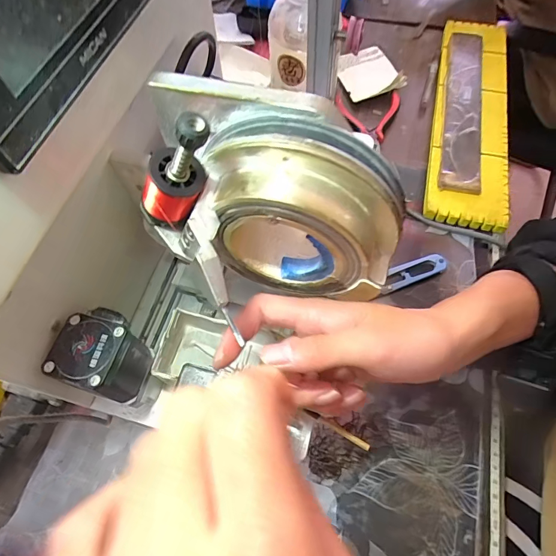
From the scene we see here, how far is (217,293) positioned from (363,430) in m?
0.195

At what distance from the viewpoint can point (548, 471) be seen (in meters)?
0.362

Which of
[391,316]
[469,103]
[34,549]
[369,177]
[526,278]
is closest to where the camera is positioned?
[369,177]

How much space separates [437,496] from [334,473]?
0.078 metres

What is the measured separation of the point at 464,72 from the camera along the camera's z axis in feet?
1.531

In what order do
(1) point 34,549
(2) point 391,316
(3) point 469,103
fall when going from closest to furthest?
(2) point 391,316 → (1) point 34,549 → (3) point 469,103

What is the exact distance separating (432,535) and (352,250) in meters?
0.228

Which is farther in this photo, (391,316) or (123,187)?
(123,187)

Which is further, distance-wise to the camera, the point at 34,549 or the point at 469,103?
the point at 469,103

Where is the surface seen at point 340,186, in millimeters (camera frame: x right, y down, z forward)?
(30, -44, 182)

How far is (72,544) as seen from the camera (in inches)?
4.14

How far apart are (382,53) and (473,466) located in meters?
0.479

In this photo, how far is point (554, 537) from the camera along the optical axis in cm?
32.6

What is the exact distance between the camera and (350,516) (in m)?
0.280

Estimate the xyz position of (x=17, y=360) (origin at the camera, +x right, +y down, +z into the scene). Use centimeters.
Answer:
(-15.6, 5.0, 22.8)

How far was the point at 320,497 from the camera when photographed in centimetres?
28.6

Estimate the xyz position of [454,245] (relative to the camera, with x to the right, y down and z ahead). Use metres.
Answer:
(0.178, -0.033, 0.384)

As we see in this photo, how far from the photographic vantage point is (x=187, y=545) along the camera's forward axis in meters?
0.085

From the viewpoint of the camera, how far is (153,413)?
300 mm

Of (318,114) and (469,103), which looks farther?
(469,103)

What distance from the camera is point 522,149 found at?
2.379 feet

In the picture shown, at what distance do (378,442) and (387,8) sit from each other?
0.572 m

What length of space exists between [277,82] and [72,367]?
13.54 inches
